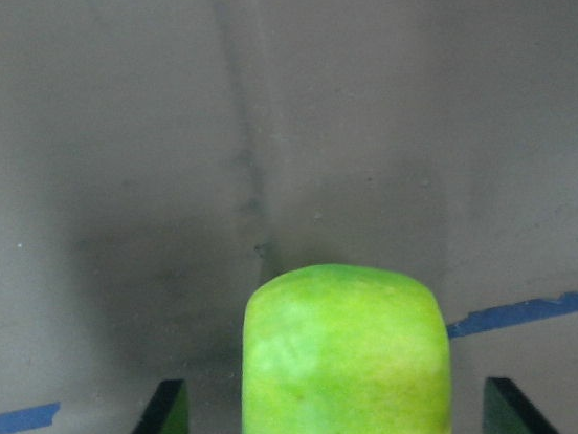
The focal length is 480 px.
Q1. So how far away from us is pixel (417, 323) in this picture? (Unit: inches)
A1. It's about 6 inches away.

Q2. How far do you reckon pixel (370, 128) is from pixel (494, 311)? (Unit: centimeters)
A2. I get 10 centimeters.

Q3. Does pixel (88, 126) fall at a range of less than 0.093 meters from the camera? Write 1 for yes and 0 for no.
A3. 0

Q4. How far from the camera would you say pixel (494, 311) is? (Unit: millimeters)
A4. 210 millimeters from the camera.

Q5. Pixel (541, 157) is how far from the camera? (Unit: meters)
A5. 0.20 meters or so.

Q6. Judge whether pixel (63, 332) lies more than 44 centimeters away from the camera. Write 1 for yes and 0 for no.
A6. 0

